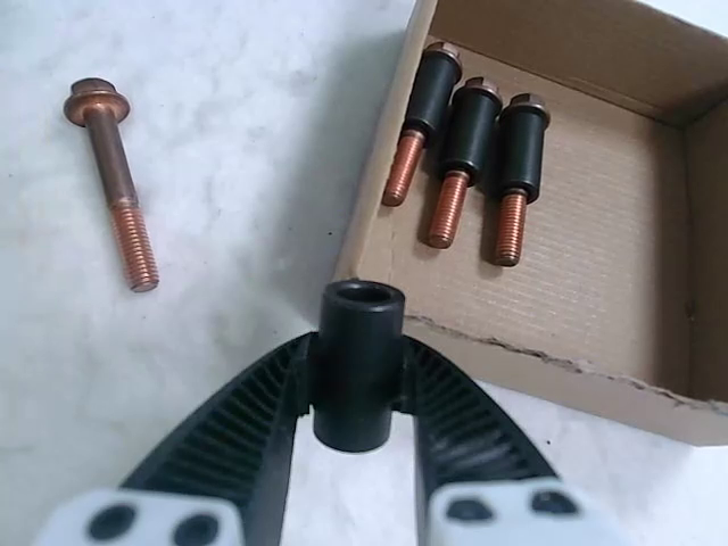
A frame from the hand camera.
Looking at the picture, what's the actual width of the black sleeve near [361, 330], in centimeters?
2.1 centimeters
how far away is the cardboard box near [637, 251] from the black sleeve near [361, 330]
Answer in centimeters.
15.3 centimeters
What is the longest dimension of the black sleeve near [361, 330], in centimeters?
4.2 centimeters
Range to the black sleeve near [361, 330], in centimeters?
11.5 centimeters
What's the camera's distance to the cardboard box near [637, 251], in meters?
0.216 meters
